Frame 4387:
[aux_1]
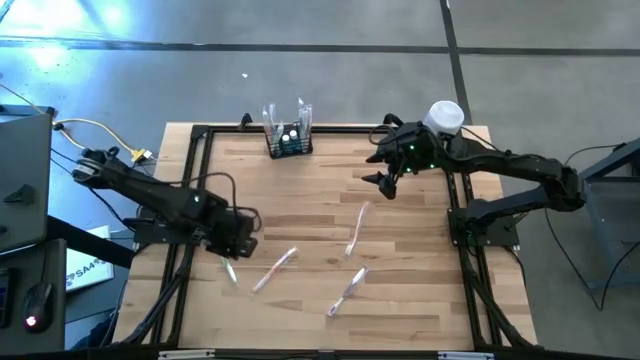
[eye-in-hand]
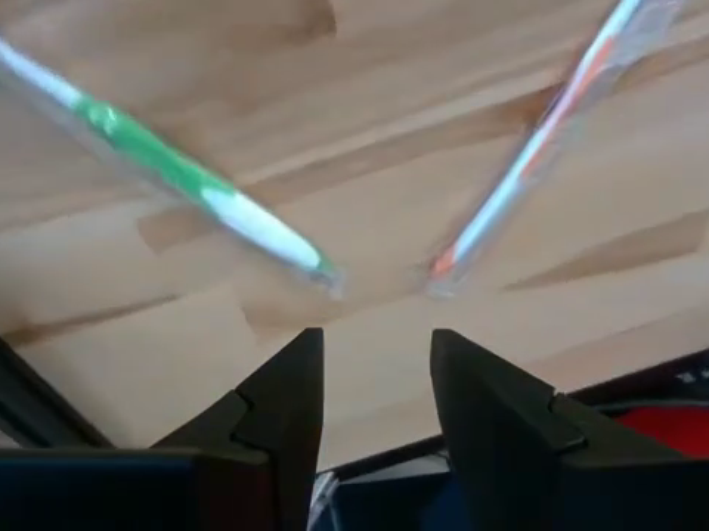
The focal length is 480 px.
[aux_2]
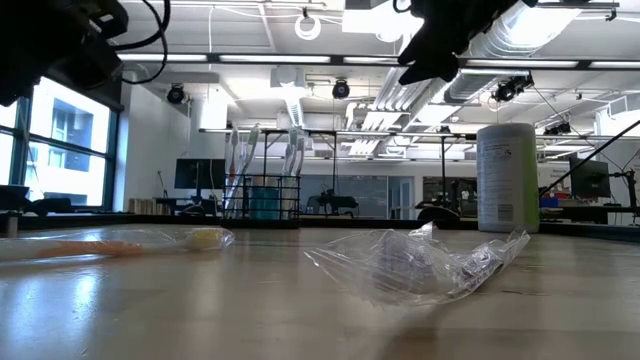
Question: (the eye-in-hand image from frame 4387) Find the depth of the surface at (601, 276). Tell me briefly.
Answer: Looks like 285 millimetres.

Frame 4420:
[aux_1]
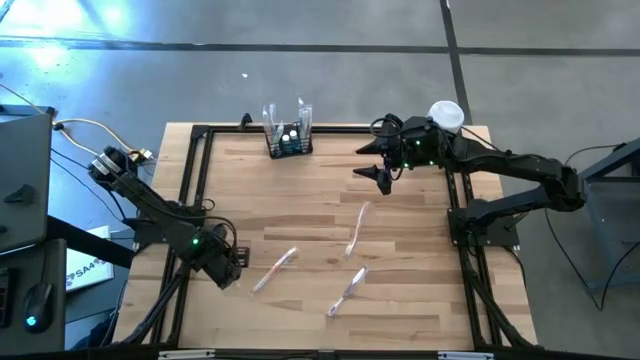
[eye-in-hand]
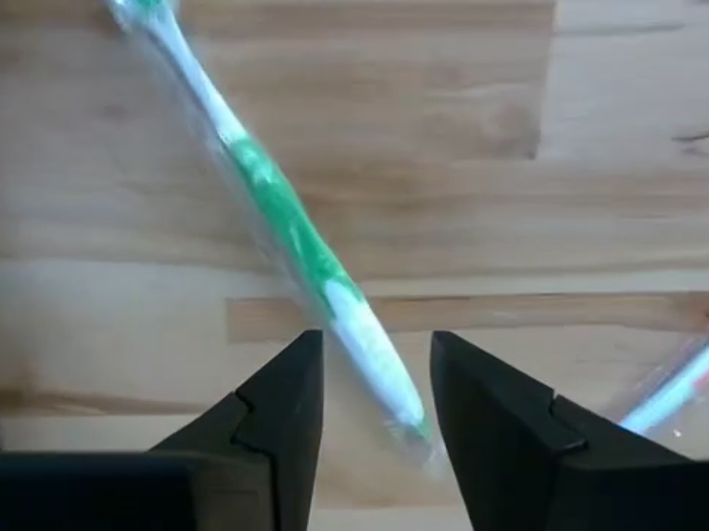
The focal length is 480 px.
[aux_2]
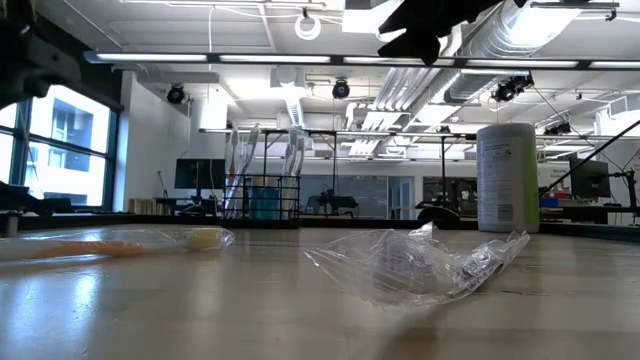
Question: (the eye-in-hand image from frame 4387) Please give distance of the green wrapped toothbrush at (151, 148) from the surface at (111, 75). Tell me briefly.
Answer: approx 27 millimetres

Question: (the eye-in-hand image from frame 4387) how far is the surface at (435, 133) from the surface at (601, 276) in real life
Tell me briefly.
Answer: Best guess: 152 millimetres.

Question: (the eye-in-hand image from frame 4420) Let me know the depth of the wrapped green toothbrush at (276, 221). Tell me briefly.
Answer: Around 147 millimetres.

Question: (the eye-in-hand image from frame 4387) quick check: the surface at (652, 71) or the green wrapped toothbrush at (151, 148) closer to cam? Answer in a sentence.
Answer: That's the green wrapped toothbrush at (151, 148).

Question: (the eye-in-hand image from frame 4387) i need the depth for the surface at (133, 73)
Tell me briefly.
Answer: Approximately 160 millimetres.

